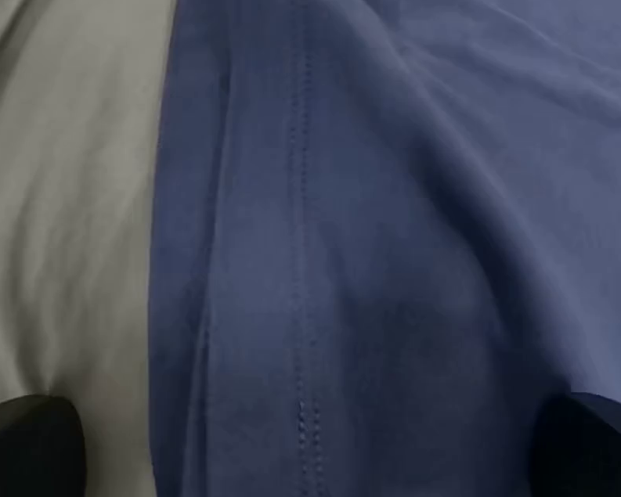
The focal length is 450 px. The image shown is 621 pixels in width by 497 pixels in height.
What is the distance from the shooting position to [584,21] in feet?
0.56

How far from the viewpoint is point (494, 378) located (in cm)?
13.4

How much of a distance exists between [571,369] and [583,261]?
40 mm

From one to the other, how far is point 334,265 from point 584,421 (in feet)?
0.29

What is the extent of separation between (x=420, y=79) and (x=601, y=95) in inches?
3.39

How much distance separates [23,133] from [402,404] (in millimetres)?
126

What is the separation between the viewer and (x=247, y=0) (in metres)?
0.10

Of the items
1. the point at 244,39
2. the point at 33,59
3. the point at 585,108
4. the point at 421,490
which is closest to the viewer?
the point at 33,59

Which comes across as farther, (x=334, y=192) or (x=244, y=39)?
(x=334, y=192)

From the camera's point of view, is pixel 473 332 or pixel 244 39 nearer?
pixel 244 39

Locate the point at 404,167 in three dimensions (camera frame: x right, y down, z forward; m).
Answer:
(0.030, -0.026, 0.140)

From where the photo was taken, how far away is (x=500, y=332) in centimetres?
13.6

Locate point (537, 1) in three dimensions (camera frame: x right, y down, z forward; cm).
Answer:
(10.6, -11.2, 16.7)

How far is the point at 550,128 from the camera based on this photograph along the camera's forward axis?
5.99 inches

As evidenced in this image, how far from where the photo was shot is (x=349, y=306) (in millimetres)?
131

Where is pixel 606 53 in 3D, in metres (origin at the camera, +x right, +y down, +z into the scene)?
(0.143, -0.089, 0.168)

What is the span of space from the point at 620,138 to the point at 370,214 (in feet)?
0.38

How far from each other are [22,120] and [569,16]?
0.731 ft

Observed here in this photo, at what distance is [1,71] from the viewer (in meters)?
0.08

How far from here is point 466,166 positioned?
0.450 ft

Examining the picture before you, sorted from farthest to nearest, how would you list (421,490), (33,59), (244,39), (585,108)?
(585,108) > (421,490) > (244,39) > (33,59)

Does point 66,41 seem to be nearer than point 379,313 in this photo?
Yes

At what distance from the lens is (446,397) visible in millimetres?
133
